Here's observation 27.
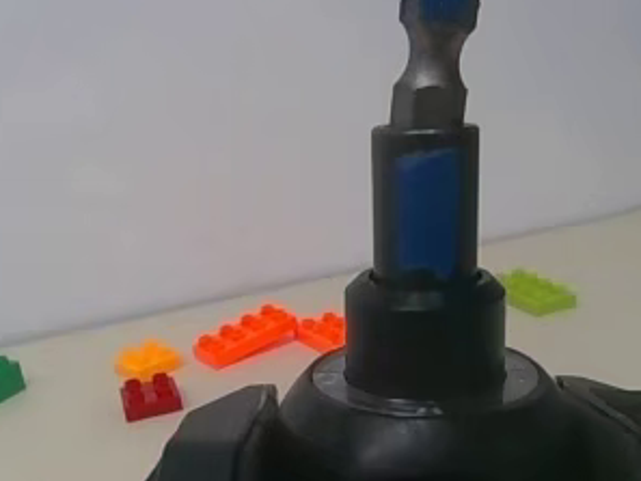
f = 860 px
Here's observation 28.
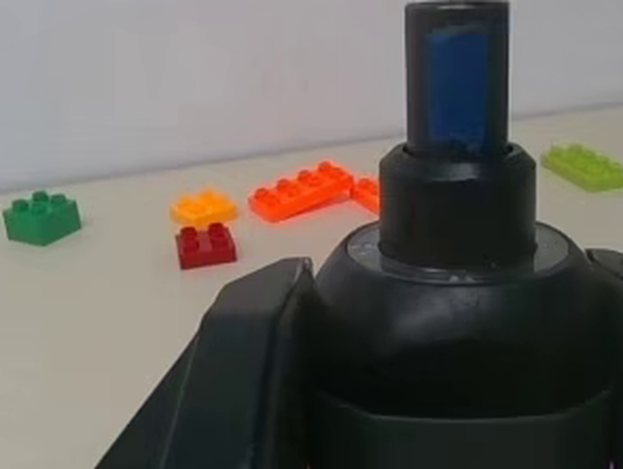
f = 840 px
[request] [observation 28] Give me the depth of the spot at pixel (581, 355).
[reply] 8.0 cm
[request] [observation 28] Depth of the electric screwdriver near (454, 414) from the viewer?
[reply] 7.9 cm
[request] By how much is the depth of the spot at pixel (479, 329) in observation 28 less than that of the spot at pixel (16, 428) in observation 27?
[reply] 38.7 cm
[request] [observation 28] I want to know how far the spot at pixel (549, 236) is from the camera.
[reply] 8.9 cm
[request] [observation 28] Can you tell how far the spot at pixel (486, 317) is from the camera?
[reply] 7.9 cm
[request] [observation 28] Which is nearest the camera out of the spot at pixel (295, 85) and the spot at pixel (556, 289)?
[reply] the spot at pixel (556, 289)
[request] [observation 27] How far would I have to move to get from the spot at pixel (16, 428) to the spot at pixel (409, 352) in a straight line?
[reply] 43.3 cm
